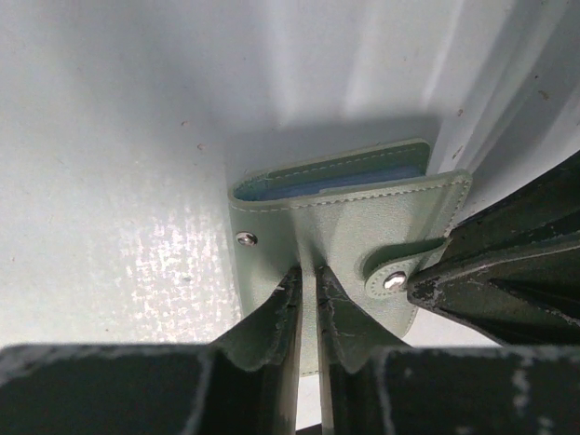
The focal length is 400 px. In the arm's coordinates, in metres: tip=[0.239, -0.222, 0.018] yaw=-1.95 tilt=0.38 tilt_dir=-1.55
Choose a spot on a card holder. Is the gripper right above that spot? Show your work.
Card holder: at (348, 211)
Going straight down, the gripper lands at: (298, 255)
Error right in the picture ≈ 0.012 m
Error up in the picture ≈ 0.031 m
Picture right, in the arm's axes = (cos(yaw), sin(yaw)) = (cos(-1.95), sin(-1.95)) = (-0.370, -0.929)
Picture up, in the arm's axes = (-sin(yaw), cos(yaw)) = (0.929, -0.370)
Move = error right × picture right + error up × picture up = 0.012 × (-0.370, -0.929) + 0.031 × (0.929, -0.370) = (0.024, -0.023) m
New position = tip + move = (0.239, -0.222) + (0.024, -0.023) = (0.263, -0.245) m
Distance to move = √(0.024² + (-0.023)²) = 0.033 m
Lined up (within 0.02 m)? 0.033 ≥ 0.02, so no
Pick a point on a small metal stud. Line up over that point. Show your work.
Small metal stud: at (247, 239)
Going straight down, the gripper lands at: (298, 255)
Error right in the picture ≈ -0.020 m
Error up in the picture ≈ 0.026 m
Picture right, in the arm's axes = (cos(yaw), sin(yaw)) = (cos(-1.95), sin(-1.95)) = (-0.370, -0.929)
Picture up, in the arm's axes = (-sin(yaw), cos(yaw)) = (0.929, -0.370)
Move = error right × picture right + error up × picture up = -0.020 × (-0.370, -0.929) + 0.026 × (0.929, -0.370) = (0.032, 0.009) m
New position = tip + move = (0.239, -0.222) + (0.032, 0.009) = (0.271, -0.213) m
Distance to move = √(0.032² + 0.009²) = 0.033 m
Lined up before the move (within 0.02 m)? 0.033 ≥ 0.02, so no
